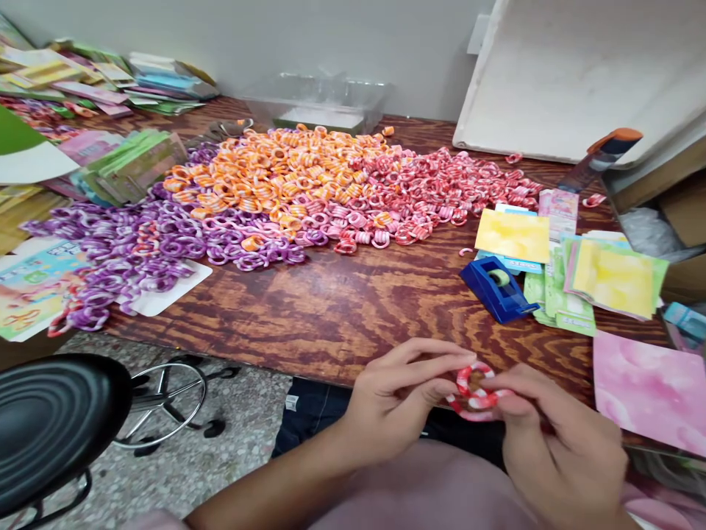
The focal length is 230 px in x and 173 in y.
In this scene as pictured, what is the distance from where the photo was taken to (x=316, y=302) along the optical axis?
463mm

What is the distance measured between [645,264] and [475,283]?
358 millimetres

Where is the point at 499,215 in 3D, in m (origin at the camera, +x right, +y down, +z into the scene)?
(0.357, -0.159, 0.526)

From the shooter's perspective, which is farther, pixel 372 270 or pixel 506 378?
pixel 372 270

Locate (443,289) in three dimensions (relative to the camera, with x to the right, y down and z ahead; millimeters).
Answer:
(186, 66, 455)

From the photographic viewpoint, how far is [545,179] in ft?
2.151

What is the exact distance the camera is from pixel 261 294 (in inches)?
19.12

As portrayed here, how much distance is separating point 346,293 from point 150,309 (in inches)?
14.22

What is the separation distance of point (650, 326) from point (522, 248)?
0.309 m

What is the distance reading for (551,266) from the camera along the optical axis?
425mm

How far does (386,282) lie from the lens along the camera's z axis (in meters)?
0.475

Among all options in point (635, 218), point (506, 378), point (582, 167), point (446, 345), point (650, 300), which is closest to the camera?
point (506, 378)

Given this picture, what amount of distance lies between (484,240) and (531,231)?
122 millimetres

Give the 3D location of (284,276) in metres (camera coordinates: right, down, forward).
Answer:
(-0.139, 0.033, 0.509)

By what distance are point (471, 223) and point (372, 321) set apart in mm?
409

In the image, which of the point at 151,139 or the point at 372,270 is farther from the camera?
the point at 151,139

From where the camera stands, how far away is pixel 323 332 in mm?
427

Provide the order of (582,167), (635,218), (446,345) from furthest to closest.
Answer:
(582,167) > (635,218) > (446,345)

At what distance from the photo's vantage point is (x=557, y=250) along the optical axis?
0.448 m

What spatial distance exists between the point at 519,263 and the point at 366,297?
323 mm

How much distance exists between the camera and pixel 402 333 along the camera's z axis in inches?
16.08

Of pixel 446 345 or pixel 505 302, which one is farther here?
pixel 505 302

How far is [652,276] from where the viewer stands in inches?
14.86
